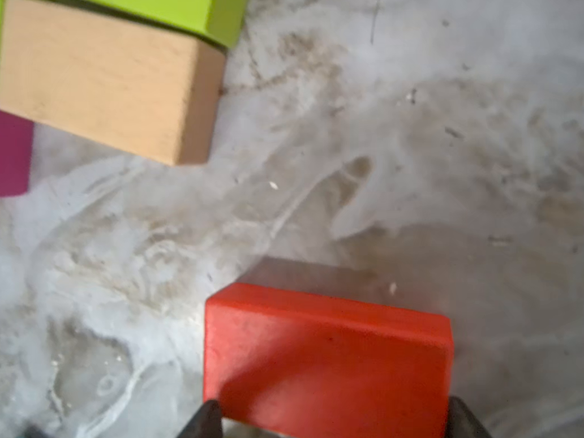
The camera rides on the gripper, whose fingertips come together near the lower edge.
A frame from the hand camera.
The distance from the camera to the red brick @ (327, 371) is 8.7 centimeters.
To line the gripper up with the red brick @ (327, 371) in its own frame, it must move 1.7 centimeters up.
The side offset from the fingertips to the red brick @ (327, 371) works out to 0.2 centimeters to the left.
